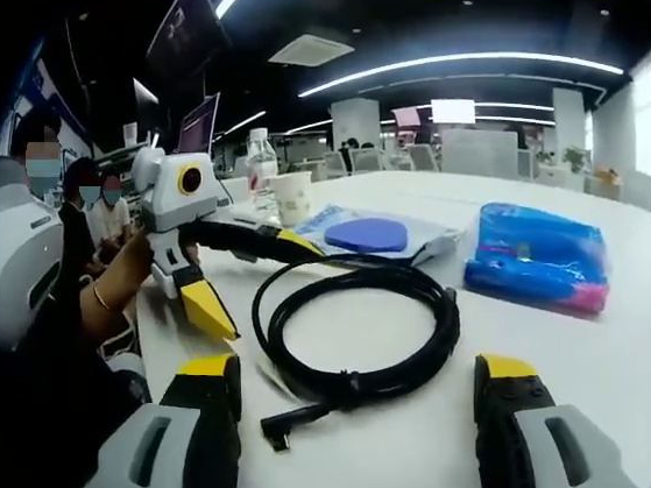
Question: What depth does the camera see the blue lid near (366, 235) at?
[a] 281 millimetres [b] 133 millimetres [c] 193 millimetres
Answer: a

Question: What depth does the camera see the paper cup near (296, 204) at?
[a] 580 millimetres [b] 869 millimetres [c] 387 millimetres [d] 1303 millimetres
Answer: c

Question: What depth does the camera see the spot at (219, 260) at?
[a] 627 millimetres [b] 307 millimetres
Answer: b

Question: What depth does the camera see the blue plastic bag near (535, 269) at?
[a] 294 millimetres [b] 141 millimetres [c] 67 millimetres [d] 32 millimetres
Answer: b

